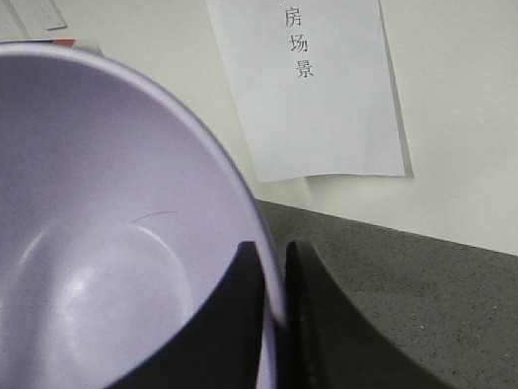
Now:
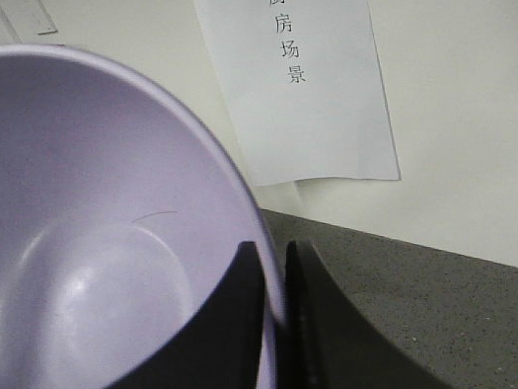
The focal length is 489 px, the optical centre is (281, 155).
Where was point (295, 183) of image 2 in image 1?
[302, 178]
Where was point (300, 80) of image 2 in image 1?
[308, 74]
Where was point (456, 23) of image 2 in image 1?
[465, 15]
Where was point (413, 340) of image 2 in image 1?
[421, 327]
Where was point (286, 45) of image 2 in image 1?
[295, 40]
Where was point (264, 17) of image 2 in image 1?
[275, 11]
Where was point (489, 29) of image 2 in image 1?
[498, 20]
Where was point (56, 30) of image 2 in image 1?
[66, 25]
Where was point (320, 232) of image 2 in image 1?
[327, 224]
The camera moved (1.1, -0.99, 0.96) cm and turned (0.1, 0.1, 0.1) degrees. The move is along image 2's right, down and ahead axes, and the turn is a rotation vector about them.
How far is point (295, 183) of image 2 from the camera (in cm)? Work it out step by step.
Match in image 1: (302, 178)
Lens distortion: small
With the camera's turn undone = (302, 178) rotated by (-0.1, -0.1, -0.1) degrees = (301, 179)
Parallax in x = 301 - 295 = 6 px, too small to triangulate
Depth by eye ≈ 77.2 cm
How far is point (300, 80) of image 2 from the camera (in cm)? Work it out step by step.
Match in image 1: (308, 74)
Lens distortion: small
With the camera's turn undone = (308, 74) rotated by (-0.1, -0.1, -0.1) degrees = (307, 75)
Parallax in x = 307 - 300 = 7 px, too small to triangulate
Depth by eye ≈ 60.5 cm
